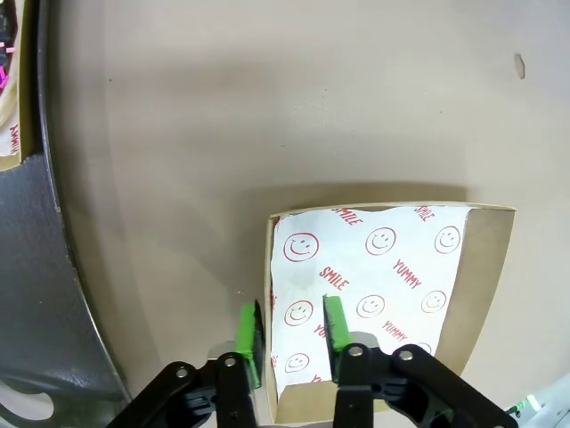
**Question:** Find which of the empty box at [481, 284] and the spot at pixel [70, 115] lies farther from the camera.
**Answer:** The empty box at [481, 284].

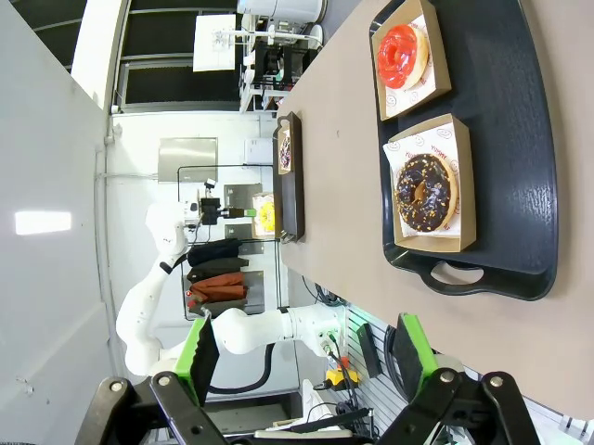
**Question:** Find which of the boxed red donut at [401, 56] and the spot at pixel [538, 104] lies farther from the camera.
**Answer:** The boxed red donut at [401, 56].

